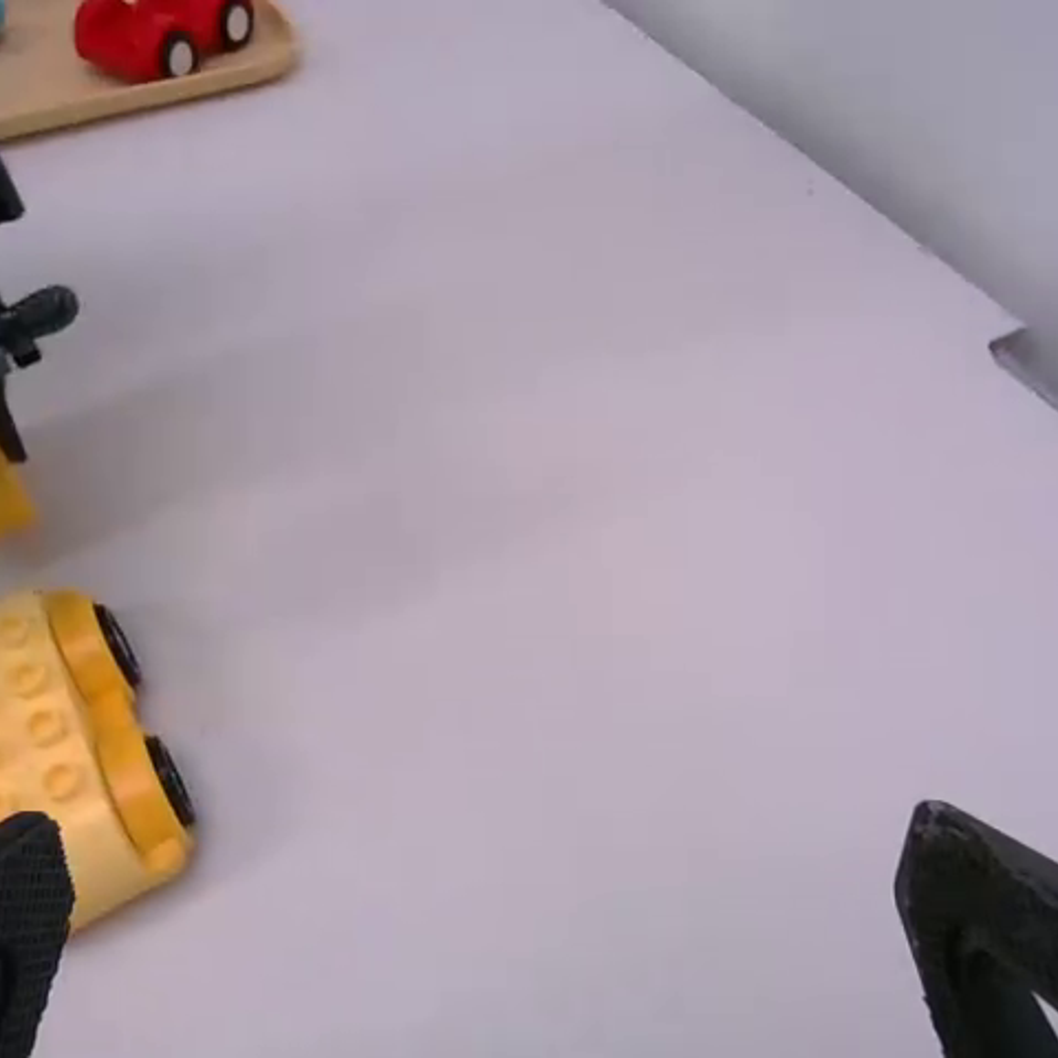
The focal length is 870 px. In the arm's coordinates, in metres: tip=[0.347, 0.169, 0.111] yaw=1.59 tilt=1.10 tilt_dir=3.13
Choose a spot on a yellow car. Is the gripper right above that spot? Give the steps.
Yellow car: pixel (14, 695)
Where the gripper would land: (455, 1038)
Offset right in the picture ~ -0.116 m
Offset up in the picture ~ 0.072 m
Picture right, in the arm's axes = (cos(yaw), sin(yaw)) = (cos(1.59), sin(1.59)) = (-0.019, 1.000)
Picture up, in the arm's axes = (-sin(yaw), cos(yaw)) = (-1.000, -0.019)
Move = offset right * picture right + offset up * picture up = -0.116 * (-0.019, 1.000) + 0.072 * (-1.000, -0.019) = (-0.070, -0.117) m
New position = tip + move = (0.347, 0.169) + (-0.070, -0.117) = (0.277, 0.052) m
Length of the move = sqrt((-0.070)**2 + (-0.117)**2) = 0.136 m
Lined up (within 0.02 m)? 0.136 >= 0.02, so no
